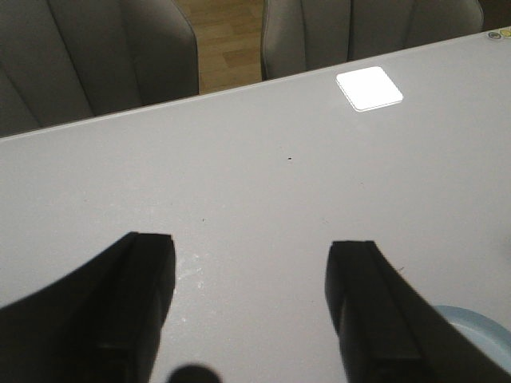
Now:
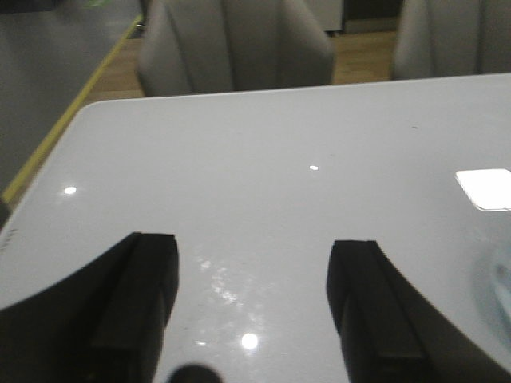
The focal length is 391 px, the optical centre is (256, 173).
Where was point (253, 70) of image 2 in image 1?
[102, 60]
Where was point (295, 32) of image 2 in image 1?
[144, 13]
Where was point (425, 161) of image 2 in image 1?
[305, 211]
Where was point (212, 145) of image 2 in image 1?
[55, 222]
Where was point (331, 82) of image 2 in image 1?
[200, 70]
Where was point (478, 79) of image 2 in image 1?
[353, 70]
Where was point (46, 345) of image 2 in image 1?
on the gripper
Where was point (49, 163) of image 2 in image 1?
out of view
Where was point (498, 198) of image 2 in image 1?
hidden
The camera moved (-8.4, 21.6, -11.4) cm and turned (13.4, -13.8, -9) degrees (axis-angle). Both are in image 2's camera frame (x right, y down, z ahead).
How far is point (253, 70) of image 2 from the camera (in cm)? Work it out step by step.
In image 1: (102, 60)
Lens distortion: small
With the camera's turn undone = (102, 60) rotated by (-13.4, 13.8, 9) degrees = (218, 145)
Disparity in y = 145 - 70 = 75 px
Pixels from centre = 145 - 173 = -28 px
Depth = (focal length · move down - pixels from centre · move ahead) / disparity = (391 · 21.6 - (-28) · (-11.4)) / 75 = (8445.6 - 319.2) / 75 = 8126.4 / 75 = 108.4 cm
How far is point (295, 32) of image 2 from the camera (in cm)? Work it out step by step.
In image 1: (144, 13)
Lens distortion: small
With the camera's turn undone = (144, 13) rotated by (-13.4, 13.8, 9) degrees = (262, 109)
Disparity in y = 109 - 32 = 77 px
Pixels from centre = 109 - 173 = -64 px
Depth = (focal length · move down - pixels from centre · move ahead) / disparity = (391 · 21.6 - (-64) · (-11.4)) / 77 = (8445.6 - 729.6) / 77 = 7716 / 77 = 100.2 cm
